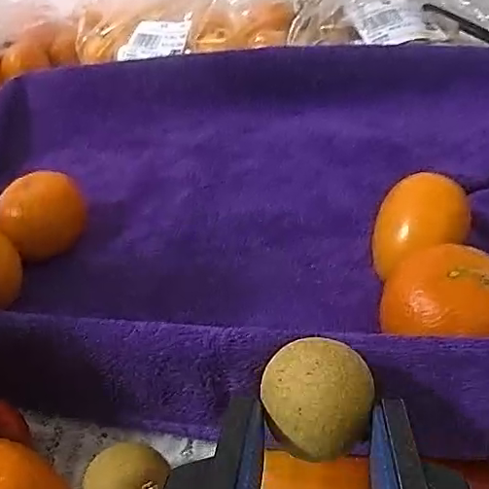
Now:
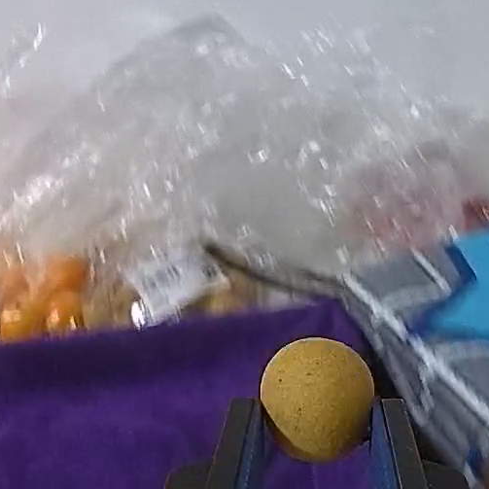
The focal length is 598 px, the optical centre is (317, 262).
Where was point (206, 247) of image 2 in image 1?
[424, 3]
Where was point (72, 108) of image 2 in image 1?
out of view
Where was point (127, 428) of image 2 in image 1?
[345, 136]
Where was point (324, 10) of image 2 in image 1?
out of view
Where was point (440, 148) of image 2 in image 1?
out of view
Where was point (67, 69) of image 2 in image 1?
out of view
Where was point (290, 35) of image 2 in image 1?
out of view
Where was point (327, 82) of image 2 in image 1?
out of view
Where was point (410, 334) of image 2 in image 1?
out of view
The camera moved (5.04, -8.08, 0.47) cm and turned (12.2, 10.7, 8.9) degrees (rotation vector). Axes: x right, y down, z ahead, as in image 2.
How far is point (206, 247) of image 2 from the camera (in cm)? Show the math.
In image 1: (424, 3)
Lens distortion: too large to triangulate
Estimated depth ≈ 37.2 cm
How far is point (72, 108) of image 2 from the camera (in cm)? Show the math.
In image 1: out of view, so can't triangulate
Estimated depth ≈ 40.8 cm
